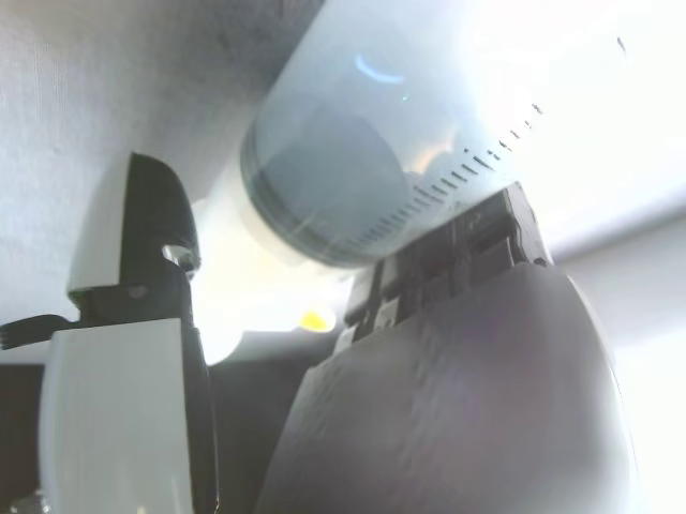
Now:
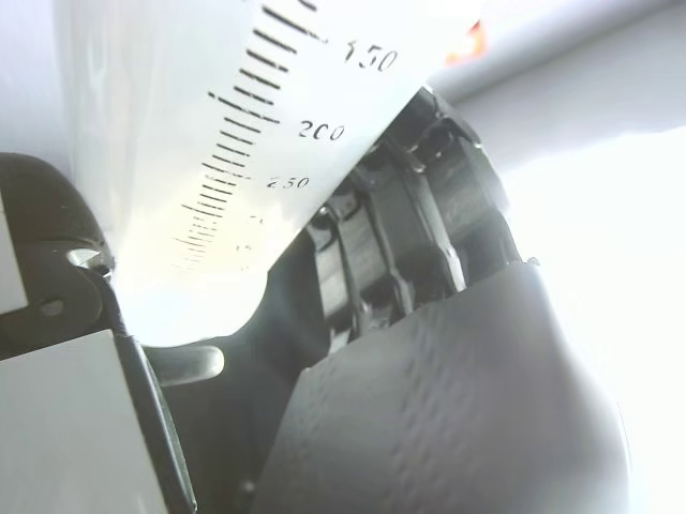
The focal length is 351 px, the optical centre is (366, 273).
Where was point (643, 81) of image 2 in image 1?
[668, 288]
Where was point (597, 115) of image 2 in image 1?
[630, 318]
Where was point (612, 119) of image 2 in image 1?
[646, 322]
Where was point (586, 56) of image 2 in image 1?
[605, 264]
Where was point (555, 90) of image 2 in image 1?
[582, 293]
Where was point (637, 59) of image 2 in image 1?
[656, 268]
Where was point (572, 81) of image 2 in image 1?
[597, 286]
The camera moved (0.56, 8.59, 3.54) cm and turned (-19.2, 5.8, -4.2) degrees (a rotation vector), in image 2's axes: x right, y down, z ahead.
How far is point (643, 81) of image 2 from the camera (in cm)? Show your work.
Match in image 1: (668, 288)
Lens distortion: small
Corrected for the turn = (668, 288) rotated by (19.2, -5.8, 4.2) degrees = (621, 191)
Shift in y = 191 - 81 = 110 px
Pixels from centre = 191 - 273 = -82 px
Depth = (focal length * move down - pixels from centre * move ahead) / shift = (351 * 8.59 - (-82) * 3.54) / 110 = (3015.09 - (-290.28)) / 110 = 3305.37 / 110 = 30.0 cm
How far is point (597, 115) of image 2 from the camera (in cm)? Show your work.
Match in image 1: (630, 318)
Lens distortion: small
Corrected for the turn = (630, 318) rotated by (19.2, -5.8, 4.2) degrees = (580, 217)
Shift in y = 217 - 115 = 102 px
Pixels from centre = 217 - 273 = -56 px
Depth = (focal length * move down - pixels from centre * move ahead) / shift = (351 * 8.59 - (-56) * 3.54) / 102 = (3015.09 - (-198.24)) / 102 = 3213.33 / 102 = 31.5 cm
